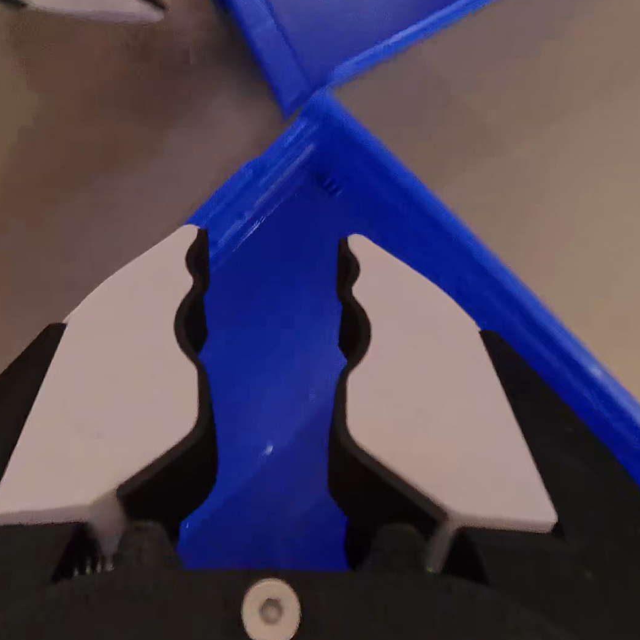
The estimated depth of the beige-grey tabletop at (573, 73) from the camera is 255 millimeters.
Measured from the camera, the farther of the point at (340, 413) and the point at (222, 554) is the point at (222, 554).
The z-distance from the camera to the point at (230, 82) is 244 millimeters.
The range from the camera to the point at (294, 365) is 283 millimeters.
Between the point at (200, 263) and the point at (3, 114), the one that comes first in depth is the point at (200, 263).
